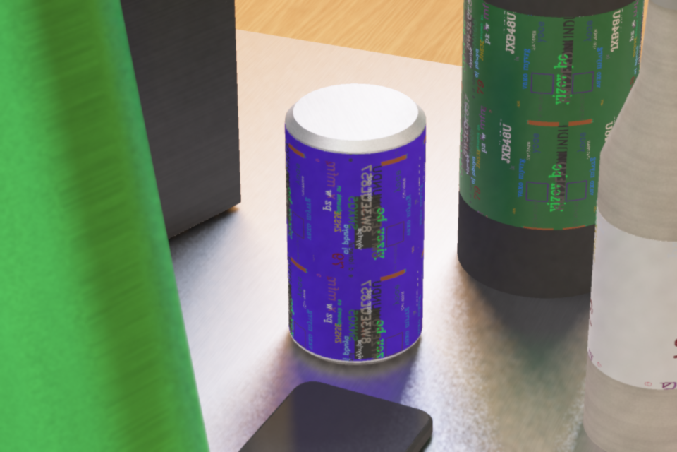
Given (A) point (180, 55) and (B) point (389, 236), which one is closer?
(B) point (389, 236)

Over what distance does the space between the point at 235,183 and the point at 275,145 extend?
80mm

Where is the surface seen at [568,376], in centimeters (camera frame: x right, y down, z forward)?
(11.0, 7.2, 100.2)

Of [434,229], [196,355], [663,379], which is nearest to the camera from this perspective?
[663,379]

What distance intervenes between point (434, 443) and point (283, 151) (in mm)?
294

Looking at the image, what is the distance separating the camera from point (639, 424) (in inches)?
36.71

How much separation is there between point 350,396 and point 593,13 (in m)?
0.21

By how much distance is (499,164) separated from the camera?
1.03m

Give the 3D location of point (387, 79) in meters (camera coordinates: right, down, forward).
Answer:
(0.030, -0.089, 1.283)

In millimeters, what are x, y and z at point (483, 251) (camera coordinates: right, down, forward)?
(74, 13, 1066)

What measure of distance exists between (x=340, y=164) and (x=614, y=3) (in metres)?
0.15

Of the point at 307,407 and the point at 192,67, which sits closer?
the point at 307,407

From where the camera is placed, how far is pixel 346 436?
0.95 meters

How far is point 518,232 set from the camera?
1047mm

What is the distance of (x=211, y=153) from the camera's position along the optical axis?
1.11 m

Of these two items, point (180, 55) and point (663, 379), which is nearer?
point (663, 379)

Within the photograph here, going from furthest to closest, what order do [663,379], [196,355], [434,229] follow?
[434,229] → [196,355] → [663,379]

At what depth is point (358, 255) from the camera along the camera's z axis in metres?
0.98

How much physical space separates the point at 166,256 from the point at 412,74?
0.83 meters

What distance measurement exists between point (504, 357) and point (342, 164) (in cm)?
13.7

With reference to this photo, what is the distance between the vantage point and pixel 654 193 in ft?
2.87

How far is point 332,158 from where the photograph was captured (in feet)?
3.12

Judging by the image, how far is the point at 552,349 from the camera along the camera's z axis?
1.02 m
